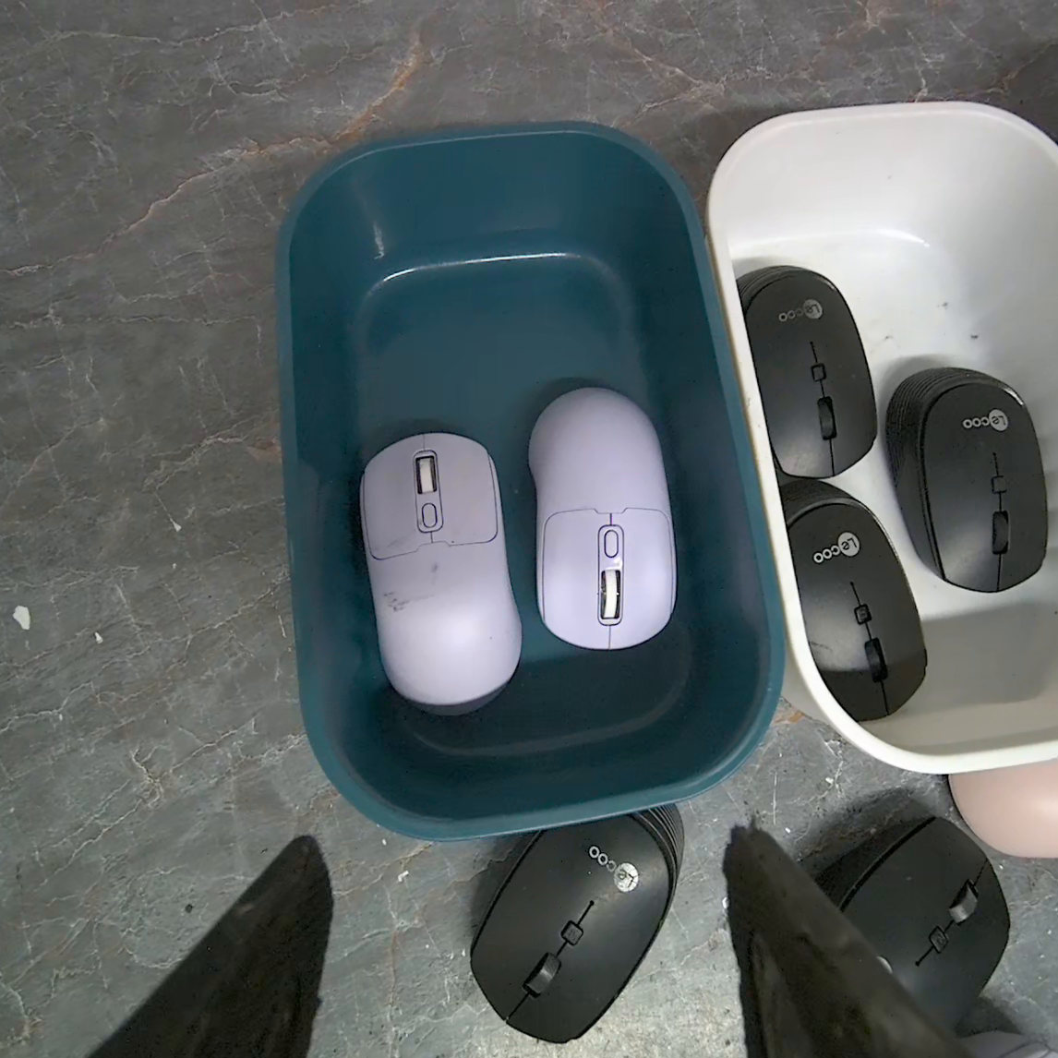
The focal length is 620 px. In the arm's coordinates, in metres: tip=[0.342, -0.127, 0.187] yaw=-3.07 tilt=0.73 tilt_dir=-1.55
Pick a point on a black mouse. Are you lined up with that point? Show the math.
Black mouse: pixel (583, 897)
Going straight down, the gripper lands at: (514, 780)
Error right in the image ≈ 0.025 m
Error up in the image ≈ -0.040 m
Image right, in the arm's axes = (cos(yaw), sin(yaw)) = (cos(-3.07), sin(-3.07)) = (-0.997, -0.072)
Image up, in the arm's axes = (-sin(yaw), cos(yaw)) = (0.072, -0.997)
Move = error right × image right + error up × image up = 0.025 × (-0.997, -0.072) + (-0.040) × (0.072, -0.997) = (-0.028, 0.038) m
Goal = tip + move = (0.342, -0.127) + (-0.028, 0.038) = (0.314, -0.089) m
Distance to move = √((-0.028)² + 0.038²) = 0.047 m
Lined up (within 0.02 m)? 0.047 ≥ 0.02, so no
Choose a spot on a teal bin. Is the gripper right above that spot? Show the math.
Teal bin: pixel (491, 270)
Going straight down, the gripper lands at: (514, 780)
Error right in the image ≈ -0.012 m
Error up in the image ≈ 0.216 m
Image right, in the arm's axes = (cos(yaw), sin(yaw)) = (cos(-3.07), sin(-3.07)) = (-0.997, -0.072)
Image up, in the arm's axes = (-sin(yaw), cos(yaw)) = (0.072, -0.997)
Move = error right × image right + error up × image up = -0.012 × (-0.997, -0.072) + 0.216 × (0.072, -0.997) = (0.028, -0.214) m
Goal = tip + move = (0.342, -0.127) + (0.028, -0.214) = (0.370, -0.341) m
Distance to move = √(0.028² + (-0.214)²) = 0.216 m
Lined up (within 0.02 m)? 0.216 ≥ 0.02, so no
